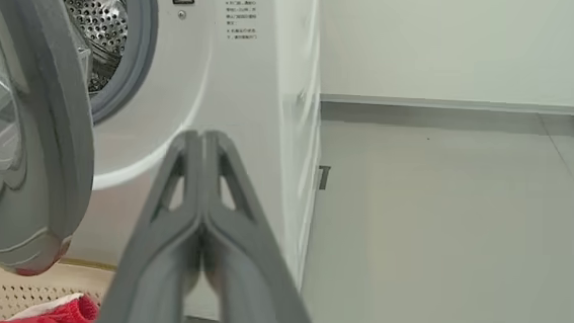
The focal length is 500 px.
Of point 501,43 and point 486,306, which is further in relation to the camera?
point 501,43

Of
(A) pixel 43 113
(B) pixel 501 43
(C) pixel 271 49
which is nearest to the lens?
(A) pixel 43 113

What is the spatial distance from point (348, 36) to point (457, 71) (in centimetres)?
22.6

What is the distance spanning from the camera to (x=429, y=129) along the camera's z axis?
1.205 metres

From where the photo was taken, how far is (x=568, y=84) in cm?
106.5

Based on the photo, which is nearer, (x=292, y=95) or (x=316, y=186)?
(x=292, y=95)

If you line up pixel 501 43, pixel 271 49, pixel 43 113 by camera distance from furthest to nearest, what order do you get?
pixel 501 43, pixel 271 49, pixel 43 113

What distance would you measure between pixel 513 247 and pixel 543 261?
0.143ft

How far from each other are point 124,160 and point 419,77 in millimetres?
724

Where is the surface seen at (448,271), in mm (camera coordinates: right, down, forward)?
(236, 164, 809)

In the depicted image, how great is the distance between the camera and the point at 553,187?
0.986m

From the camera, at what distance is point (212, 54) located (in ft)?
1.587

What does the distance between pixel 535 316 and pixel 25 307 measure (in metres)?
0.679

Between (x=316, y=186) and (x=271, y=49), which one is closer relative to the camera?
(x=271, y=49)

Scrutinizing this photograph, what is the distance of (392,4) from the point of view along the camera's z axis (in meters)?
1.023

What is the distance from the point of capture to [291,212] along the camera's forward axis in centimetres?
62.4

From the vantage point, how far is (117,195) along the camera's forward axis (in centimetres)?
58.1

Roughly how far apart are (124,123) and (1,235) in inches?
7.76

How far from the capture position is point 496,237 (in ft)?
2.879

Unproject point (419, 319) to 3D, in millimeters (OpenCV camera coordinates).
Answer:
(175, 213, 728)

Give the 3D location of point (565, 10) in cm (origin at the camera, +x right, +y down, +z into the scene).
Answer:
(49.7, -27.6, 99.1)

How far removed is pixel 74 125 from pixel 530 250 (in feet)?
2.495

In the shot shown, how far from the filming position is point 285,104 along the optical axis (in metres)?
0.526
